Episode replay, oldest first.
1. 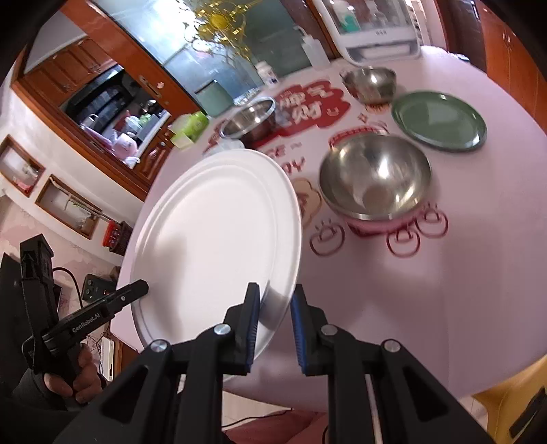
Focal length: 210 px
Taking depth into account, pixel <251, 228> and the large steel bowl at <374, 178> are 16.0 centimetres apart.
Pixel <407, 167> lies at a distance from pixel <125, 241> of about 162.7 centimetres.
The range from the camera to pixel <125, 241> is 124.4 centimetres.
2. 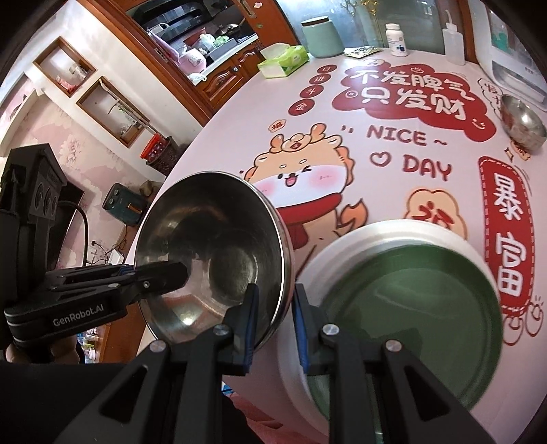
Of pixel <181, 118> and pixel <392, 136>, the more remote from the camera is pixel <181, 118>.
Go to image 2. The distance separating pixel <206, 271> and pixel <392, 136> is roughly 29.9 centimetres.
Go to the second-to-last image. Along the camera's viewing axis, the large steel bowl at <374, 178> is 21.7 centimetres out.
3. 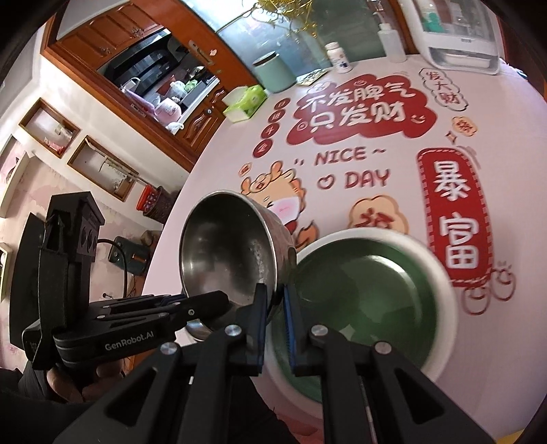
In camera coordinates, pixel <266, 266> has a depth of 16.5 centimetres.
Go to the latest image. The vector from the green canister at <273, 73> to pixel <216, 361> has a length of 73.6 centimetres.
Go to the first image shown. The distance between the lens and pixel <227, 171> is 18.5 centimetres.
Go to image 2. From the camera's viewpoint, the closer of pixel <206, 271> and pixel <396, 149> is pixel <206, 271>.
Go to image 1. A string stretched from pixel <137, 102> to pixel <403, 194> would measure 265.4 centimetres.
